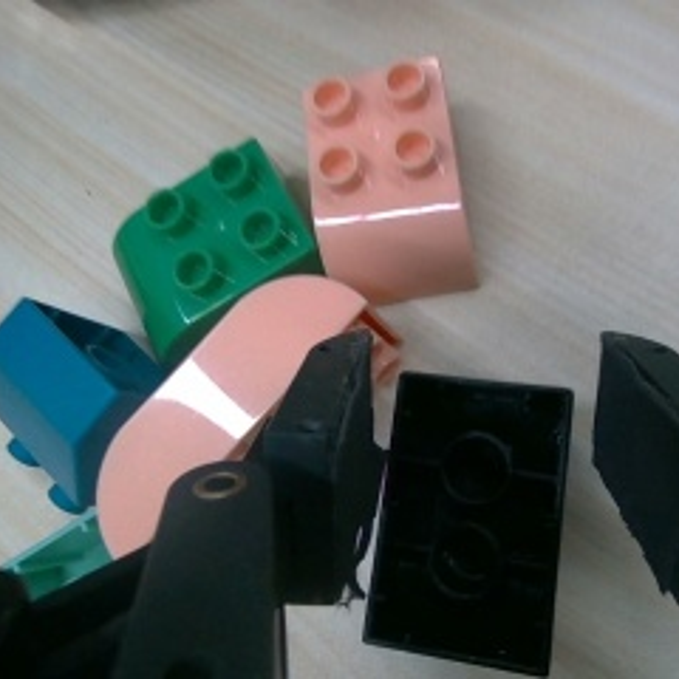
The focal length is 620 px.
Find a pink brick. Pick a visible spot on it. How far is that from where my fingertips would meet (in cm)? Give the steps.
Where the fingertips would meet: at (480, 375), depth ≈ 11.2 cm
Pink brick: at (394, 233), depth ≈ 12.8 cm
Ahead = object depth − fingertip depth = 12.8 − 11.2 = 1.6 cm
Right of the fingertips ≈ -1.7 cm
Down from the fingertips ≈ -2.9 cm
Distance = √(ahead² + right² + down²) = √(1.6² + (-1.7)² + (-2.9)²) = 3.7 cm
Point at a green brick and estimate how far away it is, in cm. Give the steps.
Location: (219, 233)
Edge pixels: (134, 298), (290, 200)
Span in the image = √((290 − 134)² + (298 − 200)²) = 184 px
True span ≈ 4.2 cm
Distance = focal length × true span ÷ span in the image = 620 × 4.2 ÷ 184 = 14.2 cm
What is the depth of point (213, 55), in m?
0.167
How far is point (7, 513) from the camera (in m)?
0.149
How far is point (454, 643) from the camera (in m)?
0.090
